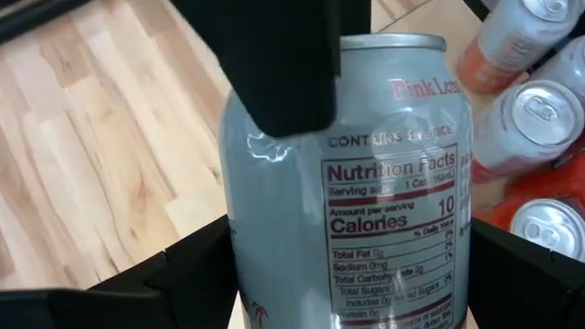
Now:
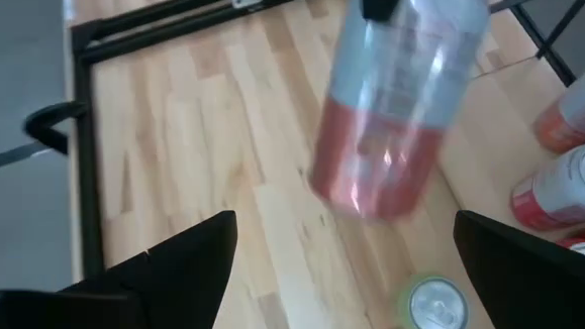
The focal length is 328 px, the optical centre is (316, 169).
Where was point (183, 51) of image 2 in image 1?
[31, 54]
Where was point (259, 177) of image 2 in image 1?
[168, 191]
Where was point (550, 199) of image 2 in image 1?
[487, 152]
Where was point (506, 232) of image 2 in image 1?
on the gripper
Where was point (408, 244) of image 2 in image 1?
hidden
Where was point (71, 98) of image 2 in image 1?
out of view
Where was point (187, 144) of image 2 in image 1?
[67, 172]
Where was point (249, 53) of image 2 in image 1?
[120, 42]
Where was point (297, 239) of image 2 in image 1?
hidden
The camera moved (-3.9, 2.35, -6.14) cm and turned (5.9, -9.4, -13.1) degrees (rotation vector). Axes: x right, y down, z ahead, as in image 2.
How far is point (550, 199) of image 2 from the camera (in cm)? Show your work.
Match in image 1: (487, 152)
Lens distortion: small
Corrected for the turn = (487, 152) rotated by (-5.9, 9.4, 13.1) degrees = (559, 236)
Shift in y = 236 - 199 = 37 px
Pixels from centre = 236 - 169 = 67 px
Depth = (focal length · move down - pixels from centre · move ahead) / shift = (328 · 2.35 - 67 · (-6.14)) / 37 = (770.8 - (-411.38)) / 37 = 1182.18 / 37 = 32.0 cm
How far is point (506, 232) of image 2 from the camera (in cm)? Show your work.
Match in image 1: it moves with the camera, so can't triangulate
Depth ≈ 8.6 cm
